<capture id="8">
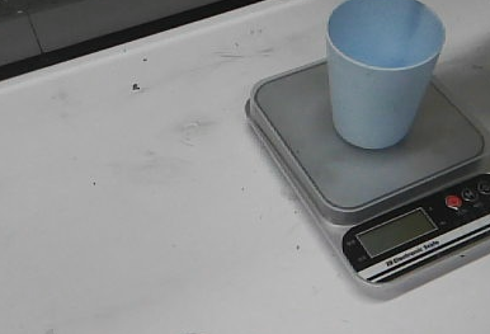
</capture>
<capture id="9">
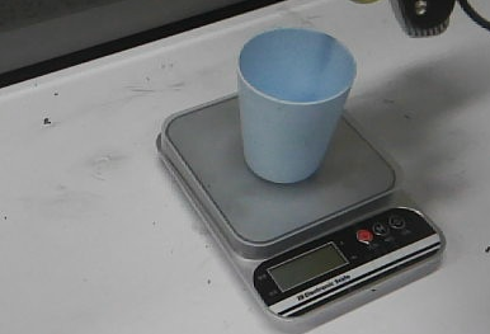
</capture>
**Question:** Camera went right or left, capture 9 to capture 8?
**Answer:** left

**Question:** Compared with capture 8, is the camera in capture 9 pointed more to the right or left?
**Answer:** right

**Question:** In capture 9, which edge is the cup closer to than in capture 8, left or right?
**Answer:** left

